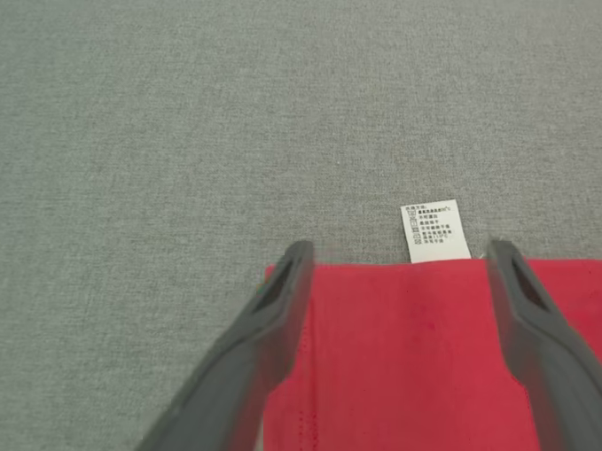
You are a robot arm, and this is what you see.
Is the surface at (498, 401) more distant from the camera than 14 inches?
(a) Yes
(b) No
b

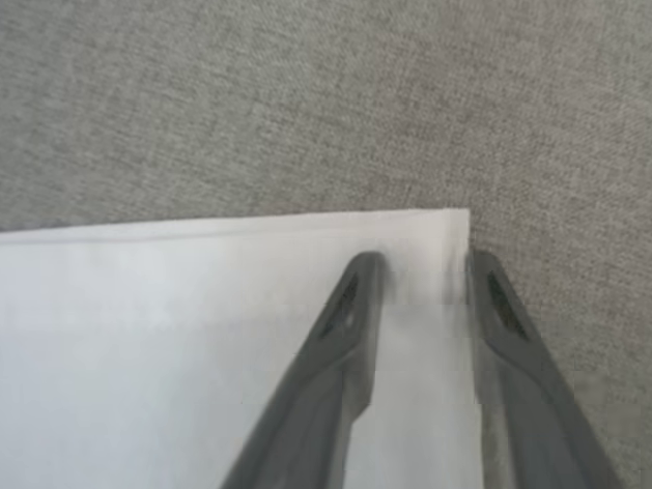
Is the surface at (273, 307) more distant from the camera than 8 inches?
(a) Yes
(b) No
b

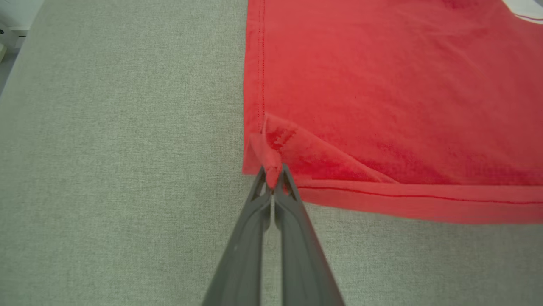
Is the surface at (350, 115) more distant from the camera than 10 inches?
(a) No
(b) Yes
a

